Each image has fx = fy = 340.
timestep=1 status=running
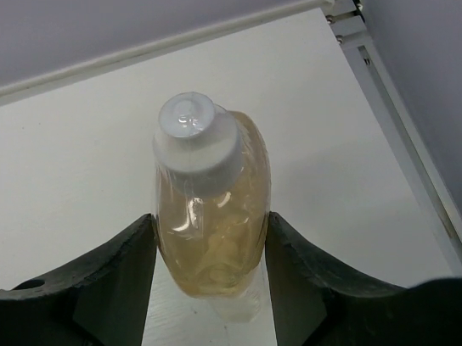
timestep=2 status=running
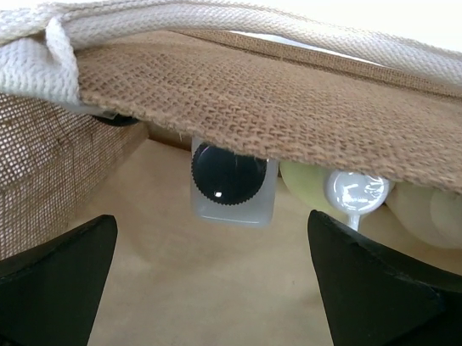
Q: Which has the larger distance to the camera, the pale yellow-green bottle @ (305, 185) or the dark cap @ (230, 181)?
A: The pale yellow-green bottle.
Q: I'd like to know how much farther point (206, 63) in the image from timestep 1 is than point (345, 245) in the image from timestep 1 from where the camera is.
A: 6.2 centimetres.
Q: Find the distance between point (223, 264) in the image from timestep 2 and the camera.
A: 25.4 centimetres.
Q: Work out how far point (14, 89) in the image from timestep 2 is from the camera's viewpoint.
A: 8.0 centimetres.
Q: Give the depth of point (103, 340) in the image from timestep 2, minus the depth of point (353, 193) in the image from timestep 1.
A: -11.8 centimetres.
